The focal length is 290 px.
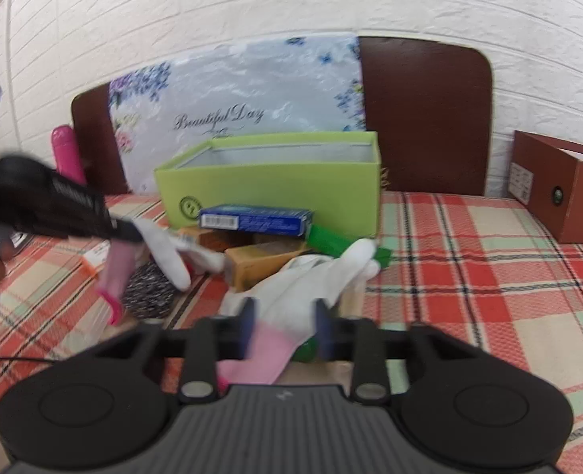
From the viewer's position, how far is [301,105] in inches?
16.51

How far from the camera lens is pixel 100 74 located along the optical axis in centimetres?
47.3

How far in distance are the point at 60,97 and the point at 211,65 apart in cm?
47.7

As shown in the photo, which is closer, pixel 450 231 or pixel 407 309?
pixel 407 309

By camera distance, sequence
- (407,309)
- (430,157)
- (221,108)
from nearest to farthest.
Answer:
(407,309), (430,157), (221,108)

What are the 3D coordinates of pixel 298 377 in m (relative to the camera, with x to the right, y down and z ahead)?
(0.006, 0.096, 0.186)

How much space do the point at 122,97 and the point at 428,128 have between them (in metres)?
0.553

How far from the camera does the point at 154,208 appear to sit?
461mm

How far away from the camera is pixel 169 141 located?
19.51 inches

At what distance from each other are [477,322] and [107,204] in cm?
63.7

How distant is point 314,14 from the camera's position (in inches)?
14.26

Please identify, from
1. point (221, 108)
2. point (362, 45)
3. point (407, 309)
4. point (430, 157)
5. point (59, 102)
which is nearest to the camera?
point (407, 309)

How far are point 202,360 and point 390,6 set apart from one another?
49.2cm

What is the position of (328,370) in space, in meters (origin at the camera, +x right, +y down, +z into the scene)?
(0.026, 0.092, 0.191)

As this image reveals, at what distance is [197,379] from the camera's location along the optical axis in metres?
0.060

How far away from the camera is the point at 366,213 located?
12.15 inches

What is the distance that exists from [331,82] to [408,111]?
4.82 inches

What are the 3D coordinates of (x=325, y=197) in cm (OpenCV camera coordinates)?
(3.6, -4.1, 31.0)

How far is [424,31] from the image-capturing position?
1.105 ft

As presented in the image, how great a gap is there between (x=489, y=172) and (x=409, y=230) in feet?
0.760

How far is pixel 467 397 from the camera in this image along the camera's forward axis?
48 mm

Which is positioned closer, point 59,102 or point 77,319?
point 77,319

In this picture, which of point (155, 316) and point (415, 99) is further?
point (415, 99)
